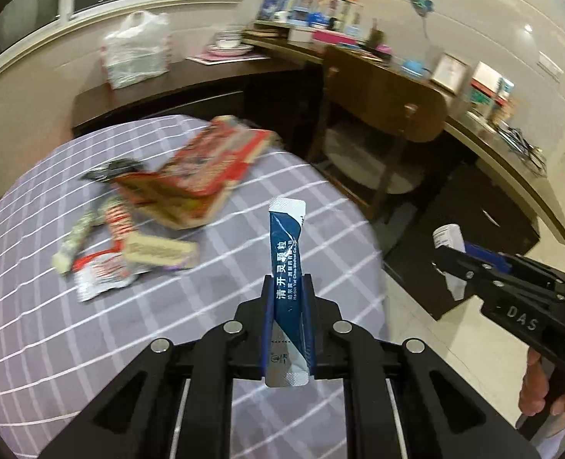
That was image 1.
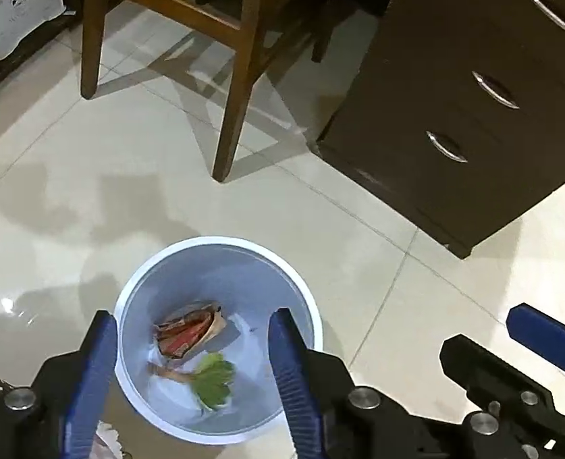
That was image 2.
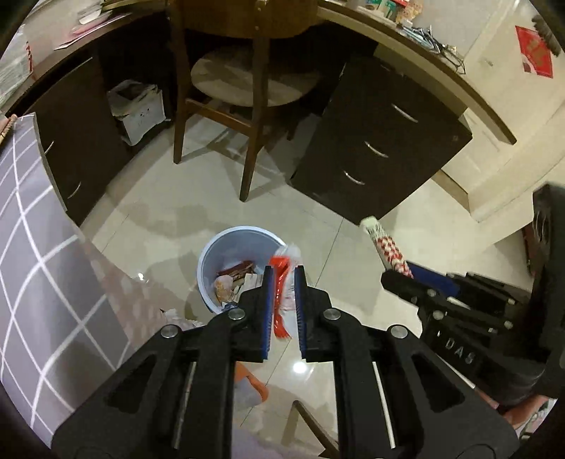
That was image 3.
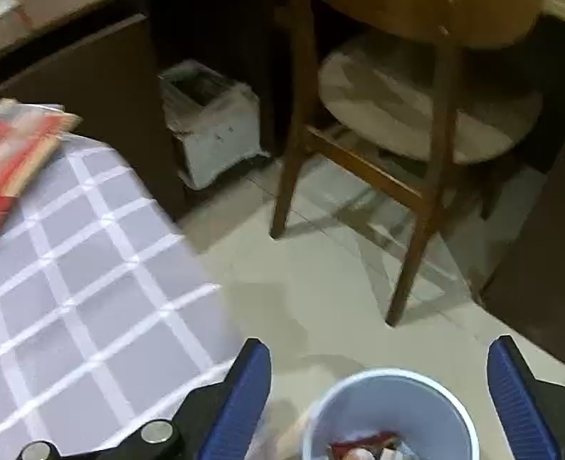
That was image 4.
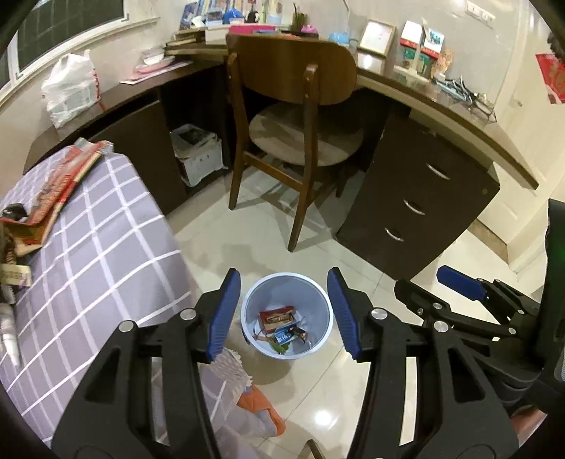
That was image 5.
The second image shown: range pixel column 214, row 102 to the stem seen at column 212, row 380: 59.6cm
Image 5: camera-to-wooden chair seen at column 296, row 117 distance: 86.4cm
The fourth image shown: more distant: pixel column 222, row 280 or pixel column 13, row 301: pixel column 222, row 280
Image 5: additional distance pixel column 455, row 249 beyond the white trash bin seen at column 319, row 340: 52.0cm
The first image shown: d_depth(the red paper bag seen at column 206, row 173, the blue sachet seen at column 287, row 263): 11.8cm
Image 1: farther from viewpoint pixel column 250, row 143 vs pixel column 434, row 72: pixel column 434, row 72
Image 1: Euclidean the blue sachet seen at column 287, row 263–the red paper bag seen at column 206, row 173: 15.7cm
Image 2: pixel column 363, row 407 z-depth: 7.7cm
